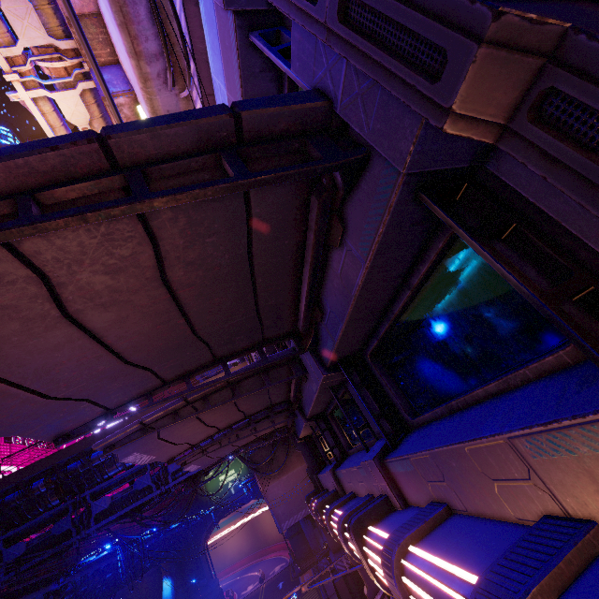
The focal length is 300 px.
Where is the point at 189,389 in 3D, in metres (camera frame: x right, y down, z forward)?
(-1.76, 1.44, 4.79)

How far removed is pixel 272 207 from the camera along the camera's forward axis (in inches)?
110

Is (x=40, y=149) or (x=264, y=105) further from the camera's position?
(x=264, y=105)

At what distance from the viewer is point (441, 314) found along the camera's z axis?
3279 mm

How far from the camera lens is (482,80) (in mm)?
1138

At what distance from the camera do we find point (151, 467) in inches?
833

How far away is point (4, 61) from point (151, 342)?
11.2 metres

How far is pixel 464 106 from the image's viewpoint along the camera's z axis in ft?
4.01

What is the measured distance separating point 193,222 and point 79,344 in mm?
1867

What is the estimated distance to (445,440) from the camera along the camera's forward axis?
3.01m

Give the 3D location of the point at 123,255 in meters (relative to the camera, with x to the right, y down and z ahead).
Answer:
(-1.49, -0.37, 2.52)

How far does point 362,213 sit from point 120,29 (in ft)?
15.9

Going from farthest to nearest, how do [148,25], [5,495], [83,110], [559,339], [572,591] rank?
[5,495]
[83,110]
[148,25]
[559,339]
[572,591]

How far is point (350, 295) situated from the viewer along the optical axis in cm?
345

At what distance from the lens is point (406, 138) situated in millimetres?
1727

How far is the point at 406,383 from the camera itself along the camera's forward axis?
14.9 ft

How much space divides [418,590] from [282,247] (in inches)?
134

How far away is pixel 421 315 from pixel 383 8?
291 cm

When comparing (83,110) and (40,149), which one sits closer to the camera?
(40,149)

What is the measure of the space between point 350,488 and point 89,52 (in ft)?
33.5

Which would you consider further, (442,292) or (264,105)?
(442,292)

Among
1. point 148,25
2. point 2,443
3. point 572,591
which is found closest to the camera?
point 572,591

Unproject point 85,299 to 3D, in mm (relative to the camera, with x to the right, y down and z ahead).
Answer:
(-1926, -4, 2697)
